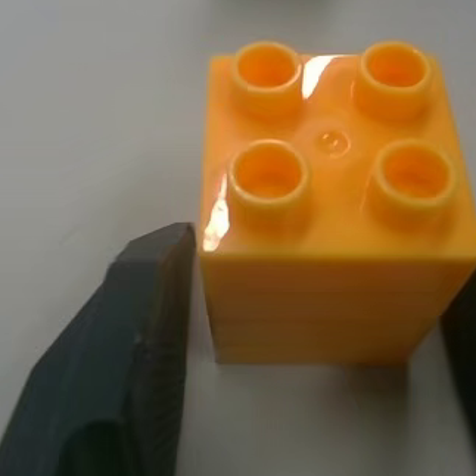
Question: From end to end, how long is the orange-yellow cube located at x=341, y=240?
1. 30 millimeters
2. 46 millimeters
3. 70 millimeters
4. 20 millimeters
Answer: 2

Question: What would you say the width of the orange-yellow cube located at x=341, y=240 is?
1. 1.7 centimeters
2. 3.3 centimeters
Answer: 2

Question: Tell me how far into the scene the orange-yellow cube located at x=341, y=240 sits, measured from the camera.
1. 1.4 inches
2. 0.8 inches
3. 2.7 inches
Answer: 3

